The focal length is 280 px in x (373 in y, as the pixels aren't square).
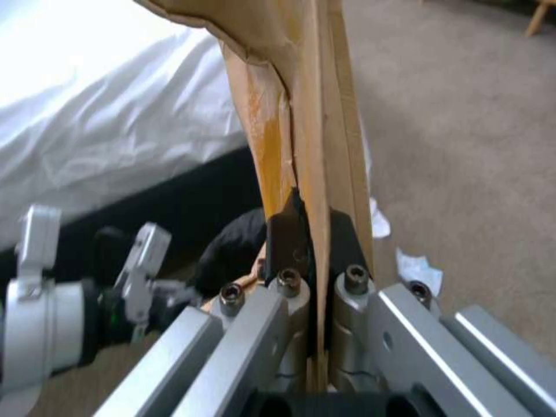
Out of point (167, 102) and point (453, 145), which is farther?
point (453, 145)

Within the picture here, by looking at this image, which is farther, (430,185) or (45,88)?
(430,185)

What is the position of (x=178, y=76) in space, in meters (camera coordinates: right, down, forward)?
(-0.189, -0.181, 0.528)

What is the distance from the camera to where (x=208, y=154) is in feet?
1.998

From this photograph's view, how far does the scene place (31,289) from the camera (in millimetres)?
265

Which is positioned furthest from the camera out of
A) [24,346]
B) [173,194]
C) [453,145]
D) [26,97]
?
[453,145]

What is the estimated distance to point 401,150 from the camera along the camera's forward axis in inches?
42.06

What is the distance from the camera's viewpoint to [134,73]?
514mm

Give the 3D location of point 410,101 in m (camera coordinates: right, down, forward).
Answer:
(0.587, -0.345, 1.244)

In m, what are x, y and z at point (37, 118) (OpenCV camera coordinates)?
(-0.429, -0.115, 0.497)

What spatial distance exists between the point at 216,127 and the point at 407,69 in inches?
47.37

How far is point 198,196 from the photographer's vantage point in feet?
2.151

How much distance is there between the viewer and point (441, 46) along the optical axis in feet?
4.866

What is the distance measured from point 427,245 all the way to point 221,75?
2.166ft

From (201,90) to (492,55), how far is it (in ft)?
4.804

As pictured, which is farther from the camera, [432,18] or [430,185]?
[432,18]

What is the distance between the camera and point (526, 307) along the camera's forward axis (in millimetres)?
663

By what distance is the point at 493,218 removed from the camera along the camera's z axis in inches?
32.32

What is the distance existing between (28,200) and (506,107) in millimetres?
1525

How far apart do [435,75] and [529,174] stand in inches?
23.26

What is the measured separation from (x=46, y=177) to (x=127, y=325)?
0.384 meters

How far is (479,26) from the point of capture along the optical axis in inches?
60.25

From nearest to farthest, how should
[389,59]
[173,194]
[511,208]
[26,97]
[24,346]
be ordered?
[24,346] → [26,97] → [173,194] → [511,208] → [389,59]
